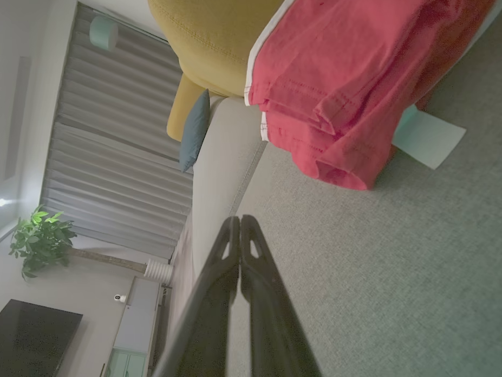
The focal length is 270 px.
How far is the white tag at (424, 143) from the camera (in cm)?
15.5
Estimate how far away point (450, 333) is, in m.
0.120
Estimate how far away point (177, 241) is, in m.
4.354
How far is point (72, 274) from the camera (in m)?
3.282
